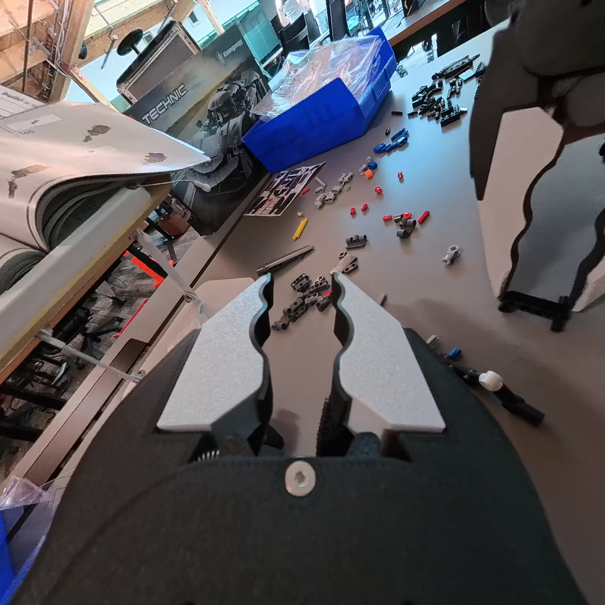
depth of the spot at pixel (10, 172): 8.5 inches.
the spot at pixel (160, 256) distance from viewpoint: 13.4 inches.
the spot at pixel (78, 108) or the spot at pixel (390, 26) in front: The spot at pixel (78, 108).
the spot at pixel (411, 264) camera range: 9.4 inches.
the spot at pixel (372, 110) observed depth: 19.0 inches.
